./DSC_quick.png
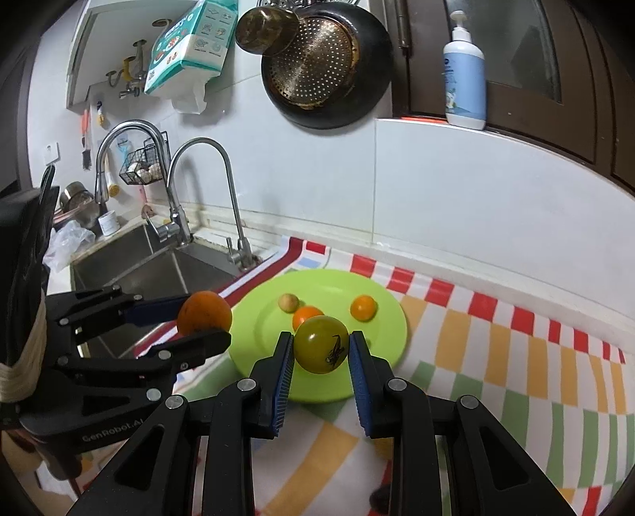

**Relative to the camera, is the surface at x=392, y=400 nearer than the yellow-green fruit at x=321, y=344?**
Yes.

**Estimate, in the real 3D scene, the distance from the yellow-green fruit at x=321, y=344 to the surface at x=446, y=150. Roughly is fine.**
298 mm.

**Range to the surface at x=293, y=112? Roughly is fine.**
318 mm.

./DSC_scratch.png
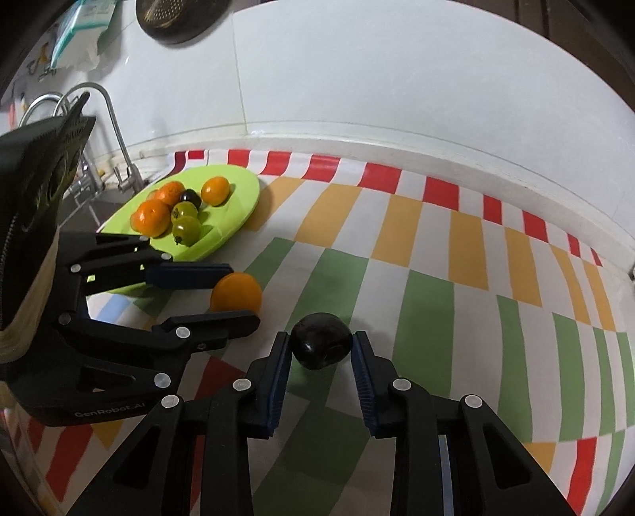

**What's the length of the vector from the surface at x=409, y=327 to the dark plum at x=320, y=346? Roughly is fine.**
69 mm.

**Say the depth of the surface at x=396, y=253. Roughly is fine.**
191 mm.

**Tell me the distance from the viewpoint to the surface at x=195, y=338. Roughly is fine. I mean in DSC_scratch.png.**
102 mm.

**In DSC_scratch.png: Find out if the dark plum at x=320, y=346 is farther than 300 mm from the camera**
No.

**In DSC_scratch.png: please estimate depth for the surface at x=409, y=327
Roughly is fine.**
147 mm.

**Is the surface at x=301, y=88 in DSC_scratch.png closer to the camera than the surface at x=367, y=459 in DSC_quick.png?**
No.

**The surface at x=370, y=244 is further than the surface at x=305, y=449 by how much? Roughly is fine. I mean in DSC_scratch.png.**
97 mm.

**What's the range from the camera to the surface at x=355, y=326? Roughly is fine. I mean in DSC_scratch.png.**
150 mm.

